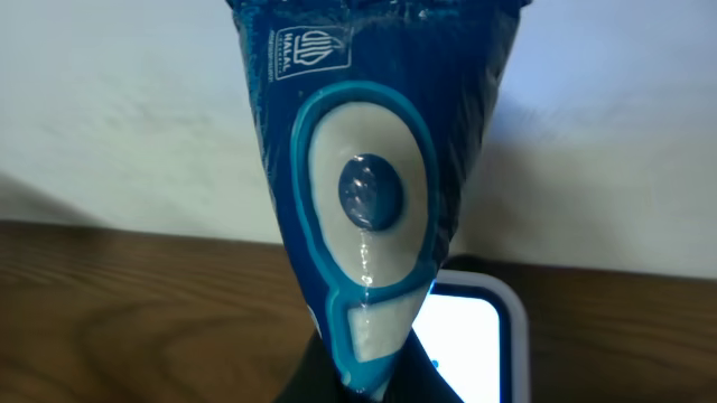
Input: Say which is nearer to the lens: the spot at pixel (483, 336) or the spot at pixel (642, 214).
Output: It looks like the spot at pixel (483, 336) is nearer.
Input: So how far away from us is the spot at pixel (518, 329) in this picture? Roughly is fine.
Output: It's roughly 18 centimetres from the lens.
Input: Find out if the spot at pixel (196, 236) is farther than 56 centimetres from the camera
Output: no
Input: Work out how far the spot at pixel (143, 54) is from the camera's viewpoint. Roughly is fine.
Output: It's about 20 centimetres away.
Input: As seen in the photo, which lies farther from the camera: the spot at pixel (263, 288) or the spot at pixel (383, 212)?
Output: The spot at pixel (263, 288) lies farther out.
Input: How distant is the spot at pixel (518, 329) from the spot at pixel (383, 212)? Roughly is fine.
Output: The distance is about 15 centimetres.
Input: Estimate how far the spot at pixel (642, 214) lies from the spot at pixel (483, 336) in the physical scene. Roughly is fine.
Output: Approximately 13 centimetres.
